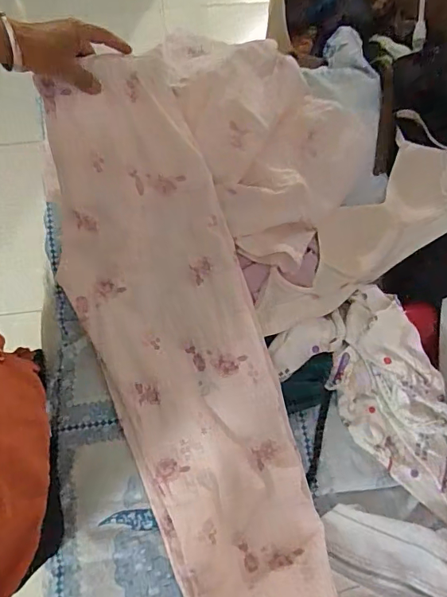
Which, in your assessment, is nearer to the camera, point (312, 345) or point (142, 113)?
point (142, 113)

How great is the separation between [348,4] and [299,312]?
4.400 ft

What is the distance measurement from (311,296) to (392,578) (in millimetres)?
385

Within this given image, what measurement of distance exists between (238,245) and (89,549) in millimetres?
475

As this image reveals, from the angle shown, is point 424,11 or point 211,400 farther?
point 424,11

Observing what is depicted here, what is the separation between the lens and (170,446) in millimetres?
636

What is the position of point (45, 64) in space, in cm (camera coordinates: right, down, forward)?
(-19.8, -26.0, 49.6)

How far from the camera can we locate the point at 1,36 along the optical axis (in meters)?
0.43

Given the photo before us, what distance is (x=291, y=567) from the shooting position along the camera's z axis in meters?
0.58

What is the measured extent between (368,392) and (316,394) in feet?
0.29

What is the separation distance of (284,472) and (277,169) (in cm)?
42.9

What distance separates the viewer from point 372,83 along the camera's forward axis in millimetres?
745

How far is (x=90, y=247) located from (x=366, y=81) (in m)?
0.53

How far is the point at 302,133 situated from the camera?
65.8 cm

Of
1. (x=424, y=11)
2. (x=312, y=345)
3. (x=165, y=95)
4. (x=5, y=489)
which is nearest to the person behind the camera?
(x=5, y=489)

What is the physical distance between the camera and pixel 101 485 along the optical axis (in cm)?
63.3

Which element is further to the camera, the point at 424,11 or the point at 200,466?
the point at 424,11

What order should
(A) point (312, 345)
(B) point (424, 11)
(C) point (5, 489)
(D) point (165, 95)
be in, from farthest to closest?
(B) point (424, 11), (A) point (312, 345), (D) point (165, 95), (C) point (5, 489)

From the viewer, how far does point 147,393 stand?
65.3 cm

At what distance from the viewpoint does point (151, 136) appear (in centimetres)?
59.7

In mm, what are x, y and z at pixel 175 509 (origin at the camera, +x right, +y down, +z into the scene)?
(-66, 291, 613)

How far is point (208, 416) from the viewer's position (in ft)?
2.09

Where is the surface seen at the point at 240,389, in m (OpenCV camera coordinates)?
(0.024, 0.129, 0.631)
